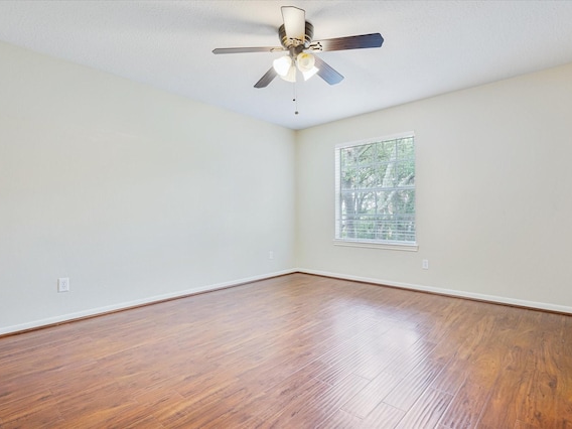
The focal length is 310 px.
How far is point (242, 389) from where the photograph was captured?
1.84 m

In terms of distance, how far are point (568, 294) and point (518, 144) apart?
1.66m

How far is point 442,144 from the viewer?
4.11 meters

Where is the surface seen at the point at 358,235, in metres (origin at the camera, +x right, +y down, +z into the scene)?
(1.14, 0.33, 4.99)

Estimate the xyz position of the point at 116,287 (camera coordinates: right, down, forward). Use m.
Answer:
(-1.87, 0.81, 3.33)

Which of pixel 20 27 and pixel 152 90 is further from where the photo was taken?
pixel 152 90

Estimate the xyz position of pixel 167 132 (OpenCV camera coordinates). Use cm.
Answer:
(-150, -103, 383)

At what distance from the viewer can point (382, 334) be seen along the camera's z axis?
271 cm

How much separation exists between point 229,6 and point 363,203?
134 inches

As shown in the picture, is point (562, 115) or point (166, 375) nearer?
point (166, 375)

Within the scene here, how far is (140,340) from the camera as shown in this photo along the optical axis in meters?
2.55

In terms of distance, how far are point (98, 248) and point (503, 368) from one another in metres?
3.67

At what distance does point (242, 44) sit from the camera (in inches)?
108

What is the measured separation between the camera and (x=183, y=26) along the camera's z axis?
97.7 inches

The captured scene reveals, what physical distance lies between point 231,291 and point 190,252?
778mm

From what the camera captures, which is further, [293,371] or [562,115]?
[562,115]

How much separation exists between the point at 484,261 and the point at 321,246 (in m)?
2.36

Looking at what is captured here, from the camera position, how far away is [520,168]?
140 inches

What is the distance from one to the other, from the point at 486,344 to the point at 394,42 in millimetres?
2656

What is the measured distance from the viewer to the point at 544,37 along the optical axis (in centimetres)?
276

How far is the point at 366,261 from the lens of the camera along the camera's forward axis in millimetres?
4792

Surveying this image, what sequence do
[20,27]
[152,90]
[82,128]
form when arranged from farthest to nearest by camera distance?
[152,90] → [82,128] → [20,27]

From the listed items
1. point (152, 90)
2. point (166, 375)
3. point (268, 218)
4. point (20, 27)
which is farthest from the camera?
point (268, 218)
